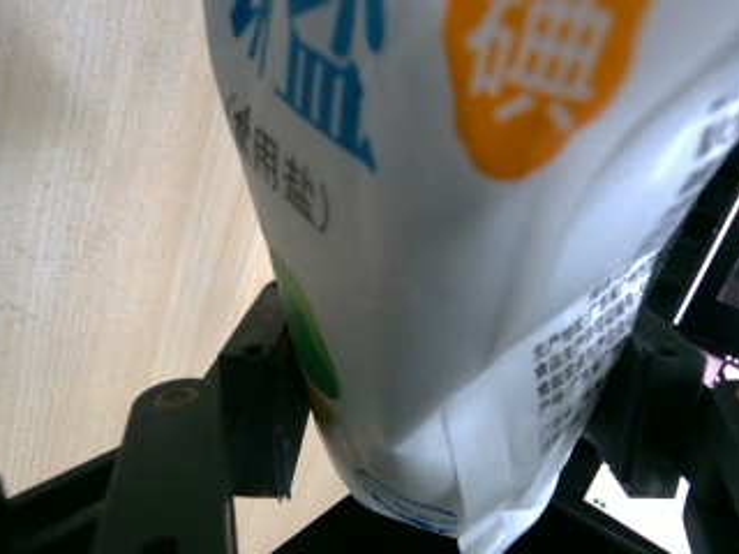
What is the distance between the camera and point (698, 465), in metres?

0.069 metres

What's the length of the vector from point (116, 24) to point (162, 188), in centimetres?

5.5 centimetres

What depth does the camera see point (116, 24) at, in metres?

0.152 metres

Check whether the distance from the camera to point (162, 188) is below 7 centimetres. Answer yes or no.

no

